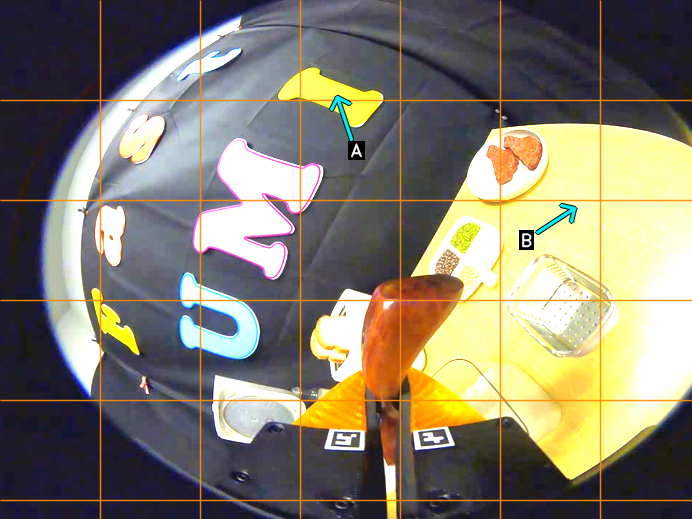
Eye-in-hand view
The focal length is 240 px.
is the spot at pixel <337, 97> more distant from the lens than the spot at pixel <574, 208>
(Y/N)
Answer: Y.
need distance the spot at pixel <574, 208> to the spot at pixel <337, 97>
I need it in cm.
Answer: 61.9
